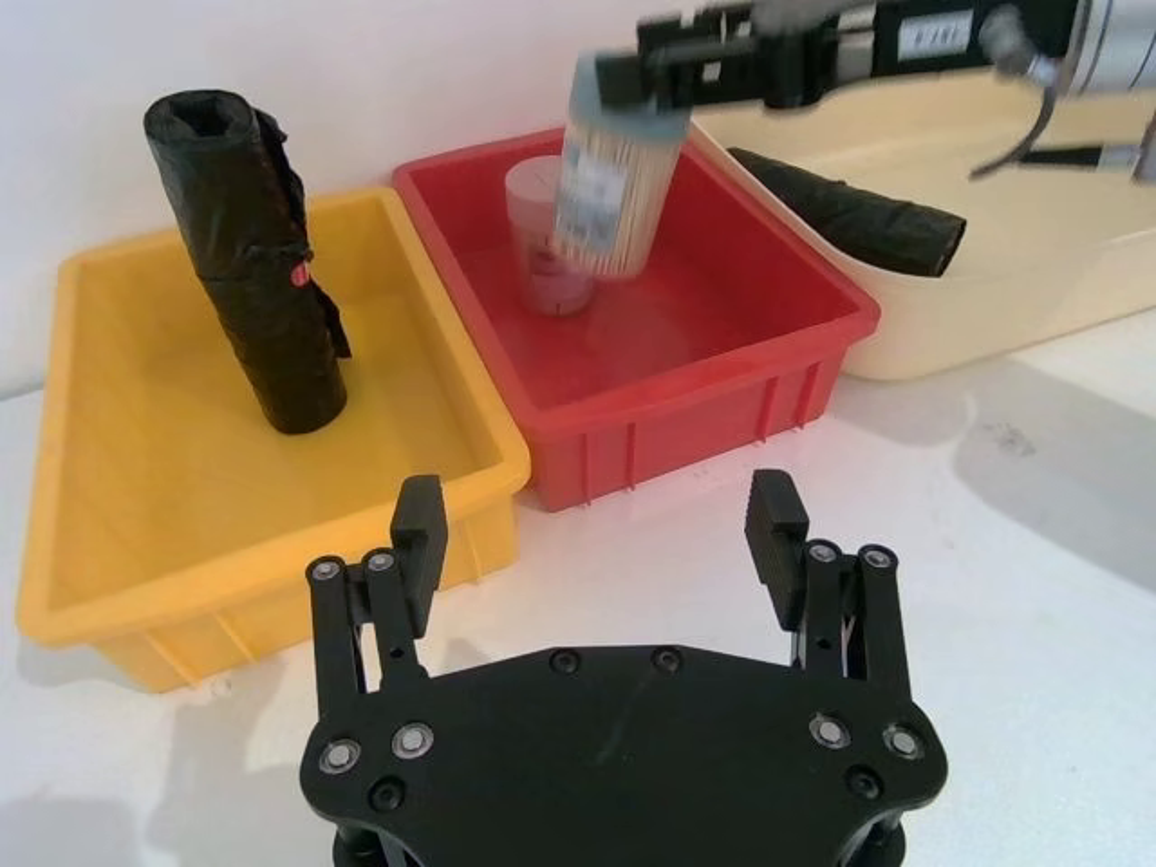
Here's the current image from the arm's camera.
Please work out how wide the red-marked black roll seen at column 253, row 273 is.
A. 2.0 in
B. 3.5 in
A
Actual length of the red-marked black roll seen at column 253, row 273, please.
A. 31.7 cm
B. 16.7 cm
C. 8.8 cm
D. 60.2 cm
B
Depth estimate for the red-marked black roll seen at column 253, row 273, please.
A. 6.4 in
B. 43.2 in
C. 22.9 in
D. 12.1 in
D
